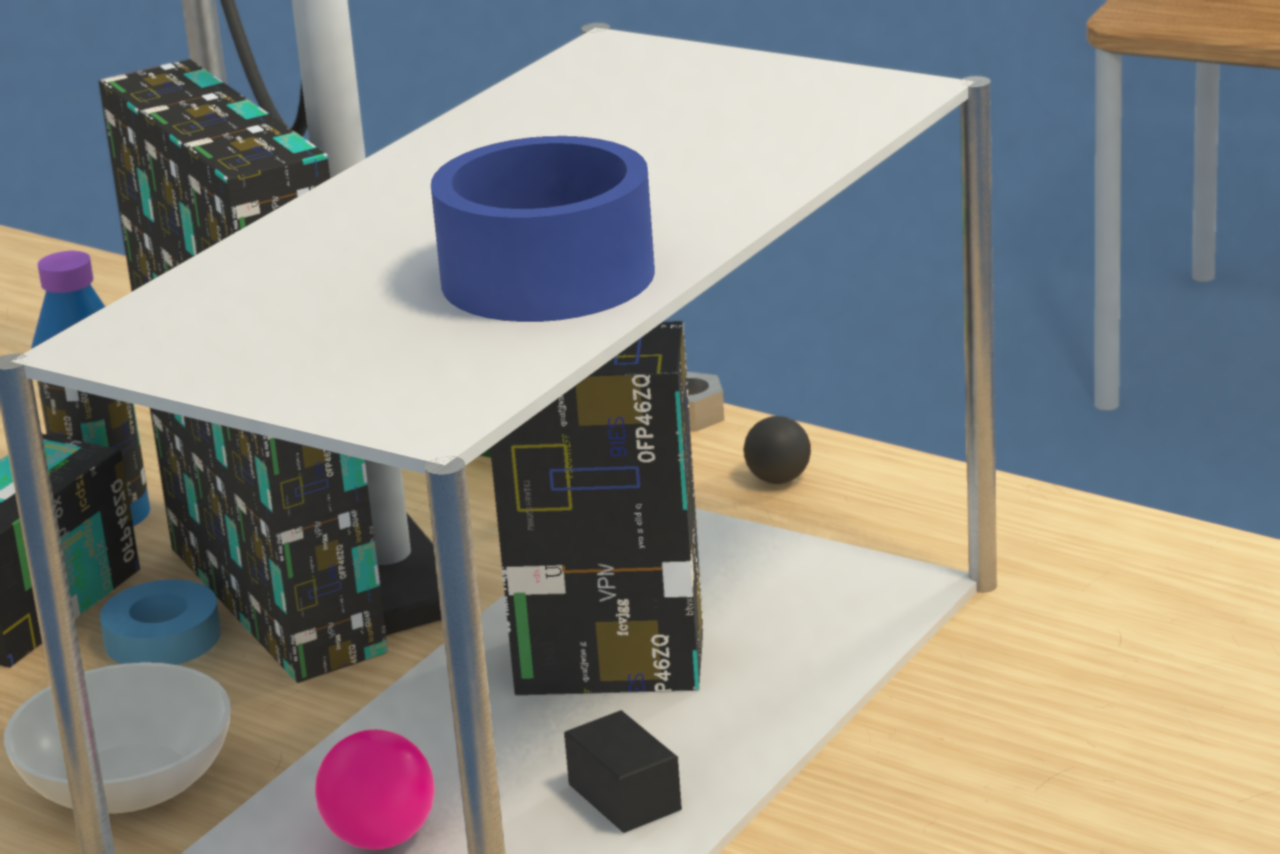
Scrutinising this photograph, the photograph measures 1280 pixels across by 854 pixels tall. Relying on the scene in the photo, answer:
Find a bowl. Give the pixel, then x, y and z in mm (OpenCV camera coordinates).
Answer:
[134,734], at (-260, 158, 1509)

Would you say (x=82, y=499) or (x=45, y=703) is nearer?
(x=45, y=703)

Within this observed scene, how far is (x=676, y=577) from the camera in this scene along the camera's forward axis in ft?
4.86

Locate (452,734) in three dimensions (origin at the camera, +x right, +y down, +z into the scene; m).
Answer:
(-0.095, 0.156, 1.491)

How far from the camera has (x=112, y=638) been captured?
1.58 m

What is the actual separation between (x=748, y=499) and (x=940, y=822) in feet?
1.14

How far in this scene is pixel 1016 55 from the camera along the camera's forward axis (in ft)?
14.58

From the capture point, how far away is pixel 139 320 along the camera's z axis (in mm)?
1275

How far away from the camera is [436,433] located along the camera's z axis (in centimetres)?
115.7

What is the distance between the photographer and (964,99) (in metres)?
1.47

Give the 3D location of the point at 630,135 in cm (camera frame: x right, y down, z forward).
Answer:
(-0.5, -14.2, 143.7)

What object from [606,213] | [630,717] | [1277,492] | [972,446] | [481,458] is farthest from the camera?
[1277,492]

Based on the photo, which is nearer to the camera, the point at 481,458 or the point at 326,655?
the point at 326,655

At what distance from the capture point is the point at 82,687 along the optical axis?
4.310 ft

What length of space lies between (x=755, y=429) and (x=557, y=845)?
0.39 metres

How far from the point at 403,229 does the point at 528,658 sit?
10.59 inches

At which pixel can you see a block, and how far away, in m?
[623,771], 1.391 m

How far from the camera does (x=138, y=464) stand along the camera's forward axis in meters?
1.72

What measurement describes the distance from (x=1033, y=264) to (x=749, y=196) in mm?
2432
